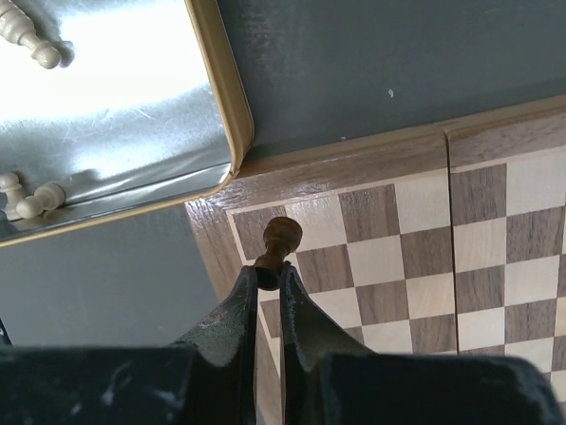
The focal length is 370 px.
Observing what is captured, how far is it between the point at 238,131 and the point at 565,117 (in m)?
0.155

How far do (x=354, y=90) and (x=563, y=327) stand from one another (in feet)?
0.637

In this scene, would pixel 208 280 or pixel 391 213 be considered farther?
pixel 208 280

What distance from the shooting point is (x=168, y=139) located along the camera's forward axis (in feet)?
0.706

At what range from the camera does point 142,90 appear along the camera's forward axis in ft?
0.675

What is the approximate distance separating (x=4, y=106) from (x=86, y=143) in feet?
0.162

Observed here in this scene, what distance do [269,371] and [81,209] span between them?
16.3 cm

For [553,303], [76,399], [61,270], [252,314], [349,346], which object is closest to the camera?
[76,399]

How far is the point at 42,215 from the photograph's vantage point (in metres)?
0.218

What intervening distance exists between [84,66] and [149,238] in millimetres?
108

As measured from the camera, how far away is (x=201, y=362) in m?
0.035

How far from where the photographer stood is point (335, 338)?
78mm

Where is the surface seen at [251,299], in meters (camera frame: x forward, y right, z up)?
(0.105, -0.009, -0.025)

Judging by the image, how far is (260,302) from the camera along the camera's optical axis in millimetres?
102

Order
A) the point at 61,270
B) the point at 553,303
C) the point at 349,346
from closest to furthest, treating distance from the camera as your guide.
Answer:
the point at 349,346, the point at 553,303, the point at 61,270

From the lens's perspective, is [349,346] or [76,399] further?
[349,346]

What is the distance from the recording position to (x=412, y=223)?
0.669 ft

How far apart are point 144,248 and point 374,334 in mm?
162

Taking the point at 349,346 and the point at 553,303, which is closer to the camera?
the point at 349,346

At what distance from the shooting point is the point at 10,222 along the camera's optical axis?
22.1cm

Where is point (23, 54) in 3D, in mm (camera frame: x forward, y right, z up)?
(201, -141, 86)

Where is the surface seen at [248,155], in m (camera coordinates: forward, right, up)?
(0.219, -0.020, 0.033)

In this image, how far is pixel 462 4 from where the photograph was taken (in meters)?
0.183
